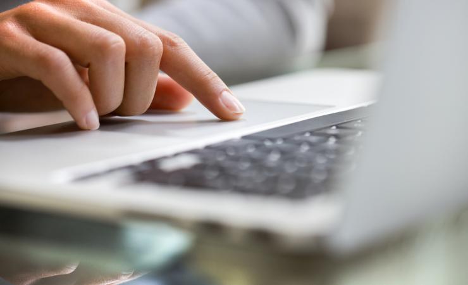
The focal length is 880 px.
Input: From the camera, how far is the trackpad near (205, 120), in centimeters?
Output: 46.6
